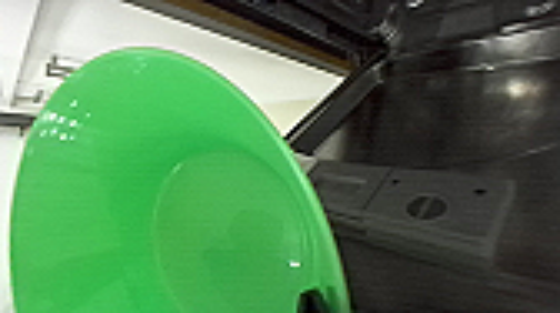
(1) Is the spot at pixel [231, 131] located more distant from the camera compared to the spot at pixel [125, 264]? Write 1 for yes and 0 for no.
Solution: 0
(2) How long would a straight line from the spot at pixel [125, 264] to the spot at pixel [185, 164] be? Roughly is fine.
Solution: 7 cm.
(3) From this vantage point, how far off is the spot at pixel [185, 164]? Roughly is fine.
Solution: 18 cm.
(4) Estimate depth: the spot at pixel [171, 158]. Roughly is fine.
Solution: 18 cm.
